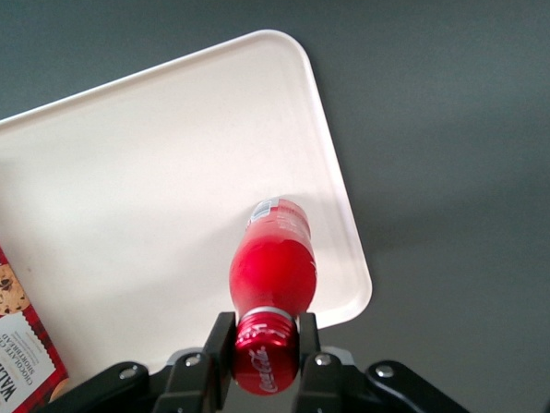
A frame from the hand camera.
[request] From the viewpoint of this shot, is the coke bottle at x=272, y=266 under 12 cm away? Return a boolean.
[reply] false
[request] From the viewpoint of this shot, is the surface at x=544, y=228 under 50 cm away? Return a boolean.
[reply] true
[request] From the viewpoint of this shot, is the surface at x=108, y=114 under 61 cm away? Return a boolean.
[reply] true
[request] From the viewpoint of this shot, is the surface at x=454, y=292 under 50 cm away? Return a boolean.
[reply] true
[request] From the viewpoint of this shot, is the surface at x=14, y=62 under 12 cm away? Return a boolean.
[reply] false
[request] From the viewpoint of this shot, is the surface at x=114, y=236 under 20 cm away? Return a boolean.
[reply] false
